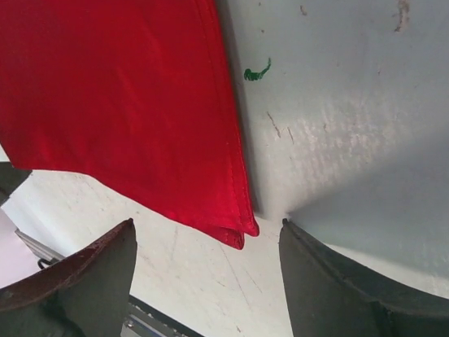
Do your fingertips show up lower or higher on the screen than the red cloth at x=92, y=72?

lower

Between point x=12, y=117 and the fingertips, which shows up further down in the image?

the fingertips

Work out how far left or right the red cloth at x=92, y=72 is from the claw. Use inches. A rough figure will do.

left: 2 inches

